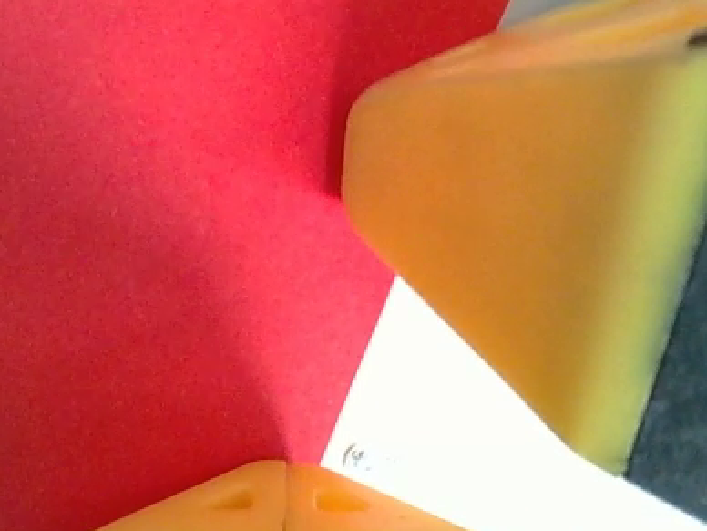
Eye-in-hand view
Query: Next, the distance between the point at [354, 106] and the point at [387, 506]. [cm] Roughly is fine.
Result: Around 4cm, point to point.
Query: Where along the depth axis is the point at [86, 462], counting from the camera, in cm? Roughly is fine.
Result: Approximately 7cm.
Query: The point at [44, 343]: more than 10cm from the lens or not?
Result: no
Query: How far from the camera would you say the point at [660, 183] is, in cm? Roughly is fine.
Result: Estimated at 5cm.
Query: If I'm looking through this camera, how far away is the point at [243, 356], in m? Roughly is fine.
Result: 0.08m.
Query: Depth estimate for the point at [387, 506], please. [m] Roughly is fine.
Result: Its depth is about 0.08m.
